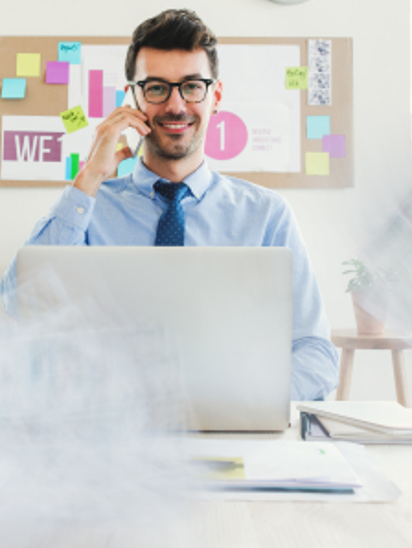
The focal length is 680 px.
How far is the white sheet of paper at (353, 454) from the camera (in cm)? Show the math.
Opposite edges: (206, 493), (400, 492)
Real size ≈ 21.1 cm
Size in pixels = √((400 − 206)² + (493 − 492)²) = 194 px
Depth = focal length × real size ÷ size in pixels = 680 × 21.1 ÷ 194 = 74.0 cm
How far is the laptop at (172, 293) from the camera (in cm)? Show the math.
Opposite edges: (18, 308), (292, 312)
Real size ≈ 36.4 cm
Size in pixels = √((292 − 18)² + (312 − 308)²) = 274 px
Depth = focal length × real size ÷ size in pixels = 680 × 36.4 ÷ 274 = 90.3 cm
